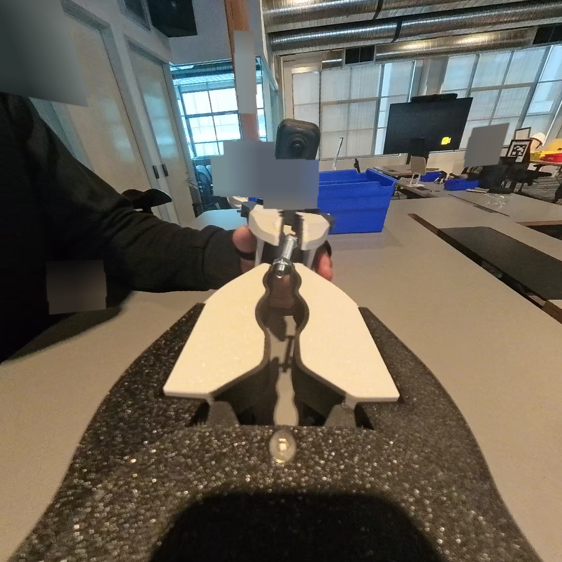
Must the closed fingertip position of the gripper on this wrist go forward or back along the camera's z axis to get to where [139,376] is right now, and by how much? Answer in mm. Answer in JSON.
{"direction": "back", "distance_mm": 77}

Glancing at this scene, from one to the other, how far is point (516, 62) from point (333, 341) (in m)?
8.110

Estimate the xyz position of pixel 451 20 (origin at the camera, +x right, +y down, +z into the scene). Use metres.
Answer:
(2.696, -4.124, 3.735)

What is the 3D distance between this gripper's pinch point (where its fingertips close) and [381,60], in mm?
6729

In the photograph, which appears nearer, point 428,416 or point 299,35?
point 428,416

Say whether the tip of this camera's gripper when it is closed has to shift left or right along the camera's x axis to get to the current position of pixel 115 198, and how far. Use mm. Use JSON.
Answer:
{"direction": "left", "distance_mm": 256}

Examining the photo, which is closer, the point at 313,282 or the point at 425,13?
the point at 313,282

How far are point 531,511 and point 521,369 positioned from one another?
0.111 metres

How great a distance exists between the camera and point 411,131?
462.8 centimetres

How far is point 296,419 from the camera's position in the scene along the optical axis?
0.576 ft

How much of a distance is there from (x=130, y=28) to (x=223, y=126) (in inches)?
91.39

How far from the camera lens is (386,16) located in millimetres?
3452

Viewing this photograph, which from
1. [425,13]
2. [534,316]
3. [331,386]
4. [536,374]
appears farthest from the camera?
[425,13]

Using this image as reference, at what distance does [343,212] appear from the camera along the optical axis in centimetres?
47.4

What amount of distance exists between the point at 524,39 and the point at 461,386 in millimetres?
7384

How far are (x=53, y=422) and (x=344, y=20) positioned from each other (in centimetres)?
521.2

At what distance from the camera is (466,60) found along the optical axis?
491.8cm

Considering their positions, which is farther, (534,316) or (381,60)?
(381,60)

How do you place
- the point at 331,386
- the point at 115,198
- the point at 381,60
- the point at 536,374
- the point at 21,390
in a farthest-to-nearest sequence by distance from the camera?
the point at 381,60 > the point at 115,198 > the point at 21,390 > the point at 536,374 > the point at 331,386

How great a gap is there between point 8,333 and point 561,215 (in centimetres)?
302.9

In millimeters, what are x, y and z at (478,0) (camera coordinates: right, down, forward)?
(2731, -3885, 3262)

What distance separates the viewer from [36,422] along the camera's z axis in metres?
0.188

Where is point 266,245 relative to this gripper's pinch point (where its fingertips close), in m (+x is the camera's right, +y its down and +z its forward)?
(-0.012, -0.020, 0.058)

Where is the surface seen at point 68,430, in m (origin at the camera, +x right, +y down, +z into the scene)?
(-0.164, 0.115, 0.181)

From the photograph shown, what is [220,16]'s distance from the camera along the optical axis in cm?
315.0

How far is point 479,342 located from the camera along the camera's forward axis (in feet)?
0.742

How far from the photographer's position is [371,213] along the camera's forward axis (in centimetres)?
47.2
